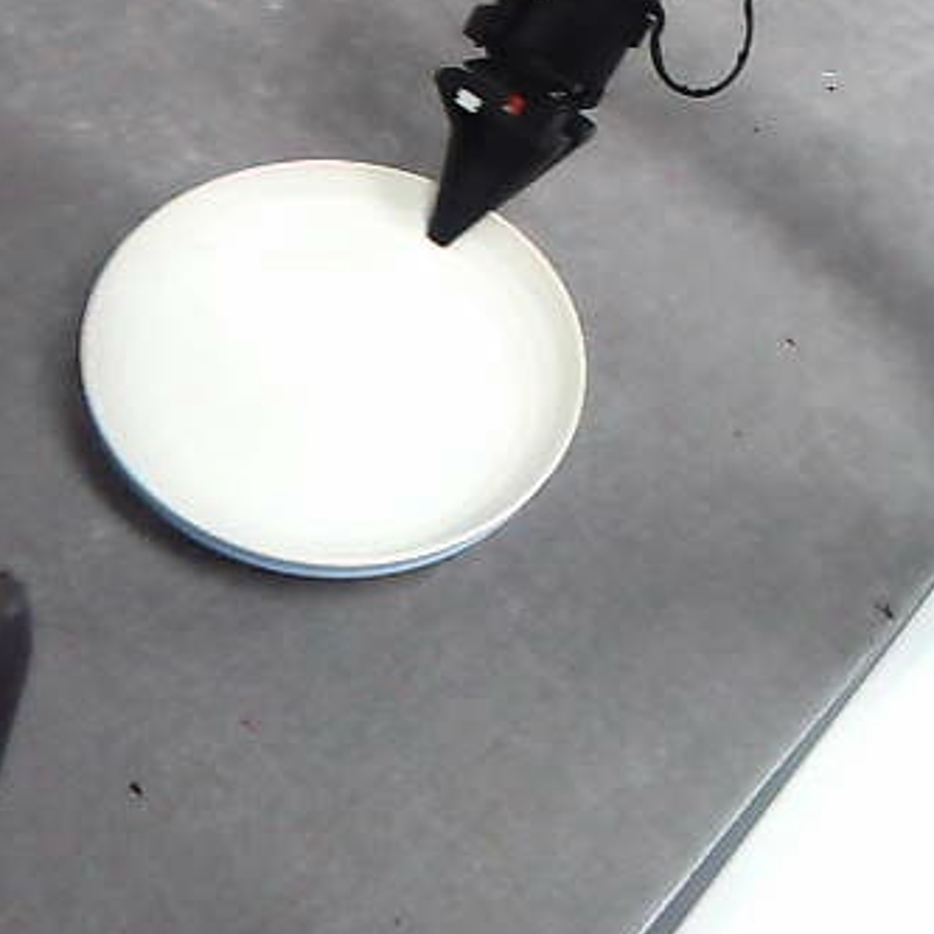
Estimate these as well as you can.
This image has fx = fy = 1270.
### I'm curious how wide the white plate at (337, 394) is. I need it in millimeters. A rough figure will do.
around 219 mm

